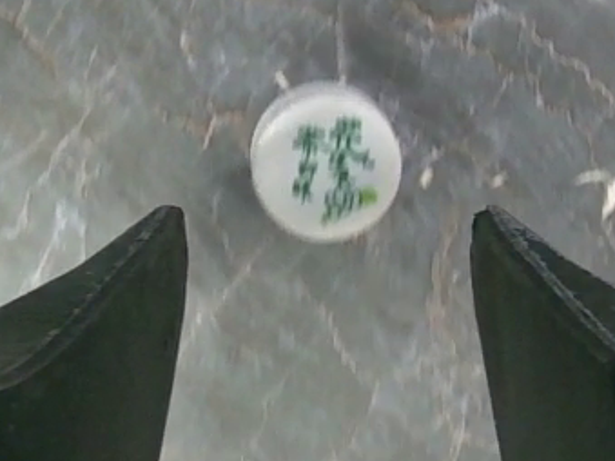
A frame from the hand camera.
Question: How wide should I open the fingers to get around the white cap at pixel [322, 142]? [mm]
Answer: 29 millimetres

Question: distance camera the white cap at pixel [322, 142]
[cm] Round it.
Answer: 15 centimetres

